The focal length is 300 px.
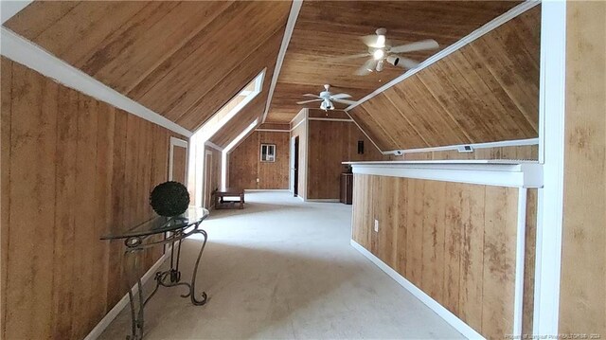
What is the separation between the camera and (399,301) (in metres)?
2.39

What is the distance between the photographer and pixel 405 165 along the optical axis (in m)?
2.67

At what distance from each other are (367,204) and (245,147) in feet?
27.9

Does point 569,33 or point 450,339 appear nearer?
point 569,33

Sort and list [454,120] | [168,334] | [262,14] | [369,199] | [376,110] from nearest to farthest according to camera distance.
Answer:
[168,334] < [262,14] < [369,199] < [454,120] < [376,110]

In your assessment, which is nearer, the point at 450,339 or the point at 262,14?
the point at 450,339

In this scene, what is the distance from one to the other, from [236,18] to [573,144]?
1995 millimetres

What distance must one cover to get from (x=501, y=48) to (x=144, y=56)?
356cm

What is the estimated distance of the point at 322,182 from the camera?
8.89 metres

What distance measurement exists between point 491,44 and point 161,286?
418 centimetres

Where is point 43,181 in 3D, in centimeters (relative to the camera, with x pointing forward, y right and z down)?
(129, -111, 5)

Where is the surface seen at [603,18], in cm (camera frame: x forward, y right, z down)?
(107, 107, -54)

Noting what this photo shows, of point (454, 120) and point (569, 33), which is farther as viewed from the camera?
point (454, 120)

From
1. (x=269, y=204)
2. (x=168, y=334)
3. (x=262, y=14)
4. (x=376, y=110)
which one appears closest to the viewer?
(x=168, y=334)

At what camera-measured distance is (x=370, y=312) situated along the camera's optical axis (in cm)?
222

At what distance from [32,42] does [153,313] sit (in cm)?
179

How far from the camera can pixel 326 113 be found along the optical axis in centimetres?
868

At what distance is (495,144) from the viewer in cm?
488

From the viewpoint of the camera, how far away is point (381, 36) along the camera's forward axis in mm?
3219

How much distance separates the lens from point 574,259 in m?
1.16

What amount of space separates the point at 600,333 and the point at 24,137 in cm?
227

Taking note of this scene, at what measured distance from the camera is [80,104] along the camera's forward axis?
1.53 metres

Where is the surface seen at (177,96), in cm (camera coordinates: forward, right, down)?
(268, -112, -66)
